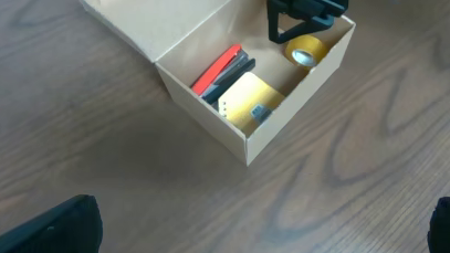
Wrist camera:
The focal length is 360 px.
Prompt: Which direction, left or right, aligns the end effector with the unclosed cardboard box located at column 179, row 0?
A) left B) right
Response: A) left

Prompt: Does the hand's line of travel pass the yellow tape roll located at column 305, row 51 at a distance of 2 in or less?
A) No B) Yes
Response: A) No

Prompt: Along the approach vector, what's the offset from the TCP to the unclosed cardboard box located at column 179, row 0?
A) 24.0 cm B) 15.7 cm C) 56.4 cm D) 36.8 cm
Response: D) 36.8 cm

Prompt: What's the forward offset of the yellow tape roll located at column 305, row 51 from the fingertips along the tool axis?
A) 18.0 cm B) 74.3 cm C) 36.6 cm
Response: C) 36.6 cm

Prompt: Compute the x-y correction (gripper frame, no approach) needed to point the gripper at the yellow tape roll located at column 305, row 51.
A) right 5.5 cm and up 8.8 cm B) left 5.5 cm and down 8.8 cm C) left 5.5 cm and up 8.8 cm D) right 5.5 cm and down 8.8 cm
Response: D) right 5.5 cm and down 8.8 cm

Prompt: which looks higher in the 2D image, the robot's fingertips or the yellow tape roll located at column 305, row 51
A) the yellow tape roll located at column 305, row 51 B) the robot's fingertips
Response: A) the yellow tape roll located at column 305, row 51

